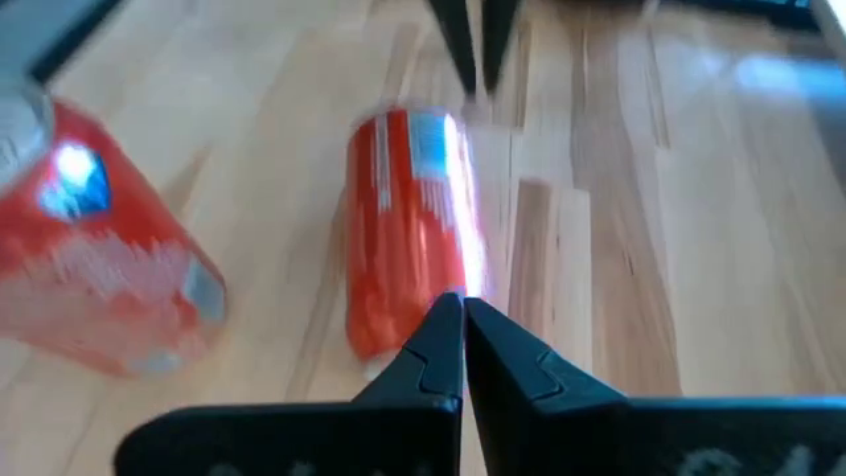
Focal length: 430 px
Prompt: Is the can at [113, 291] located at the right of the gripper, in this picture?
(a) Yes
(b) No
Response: (b)

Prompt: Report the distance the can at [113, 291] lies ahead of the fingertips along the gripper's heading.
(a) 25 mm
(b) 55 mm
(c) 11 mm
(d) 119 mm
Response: (a)

